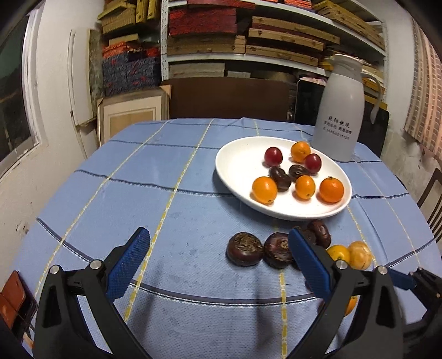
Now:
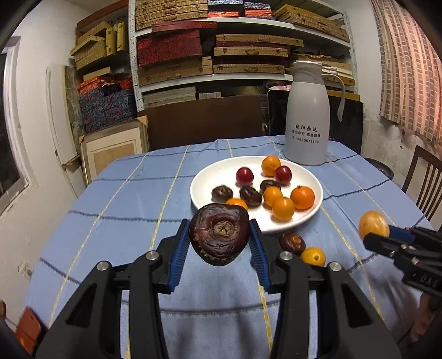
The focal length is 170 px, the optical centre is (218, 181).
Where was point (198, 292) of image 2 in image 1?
[213, 277]
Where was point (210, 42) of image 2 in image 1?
[245, 23]
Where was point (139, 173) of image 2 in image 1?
[157, 138]
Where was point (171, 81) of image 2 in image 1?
[201, 54]
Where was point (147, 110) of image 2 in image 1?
[172, 80]
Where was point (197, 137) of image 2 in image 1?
[220, 114]
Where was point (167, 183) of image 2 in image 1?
[188, 152]
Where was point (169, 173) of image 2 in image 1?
[190, 142]
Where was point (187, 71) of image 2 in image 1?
[218, 47]
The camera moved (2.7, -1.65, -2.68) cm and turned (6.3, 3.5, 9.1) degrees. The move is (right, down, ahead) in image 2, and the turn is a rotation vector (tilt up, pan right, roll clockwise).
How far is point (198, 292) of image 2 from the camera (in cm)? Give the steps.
Same point in image 1: (213, 277)
Lens distortion: too large to triangulate
Estimated depth: about 17.8 cm
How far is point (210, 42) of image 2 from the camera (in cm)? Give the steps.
Same point in image 1: (245, 23)
Lens distortion: too large to triangulate
Estimated depth: about 103.1 cm
